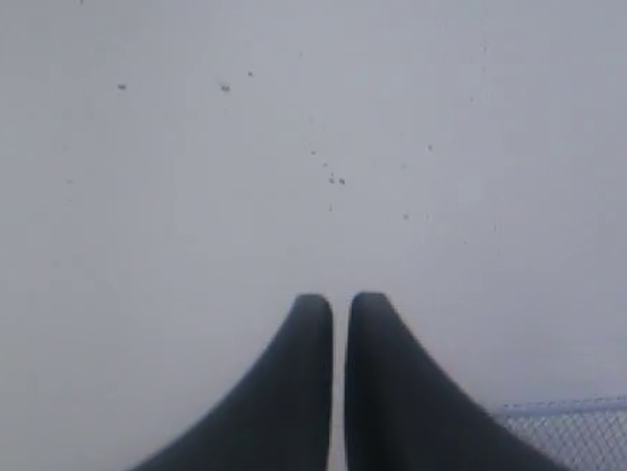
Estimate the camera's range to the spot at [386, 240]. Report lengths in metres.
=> 0.676
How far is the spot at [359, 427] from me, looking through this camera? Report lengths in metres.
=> 0.101
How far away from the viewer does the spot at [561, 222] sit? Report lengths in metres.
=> 0.680
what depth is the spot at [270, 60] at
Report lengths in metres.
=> 0.645
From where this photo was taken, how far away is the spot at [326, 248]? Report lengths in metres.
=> 0.675
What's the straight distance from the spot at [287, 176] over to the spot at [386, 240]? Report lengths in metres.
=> 0.114
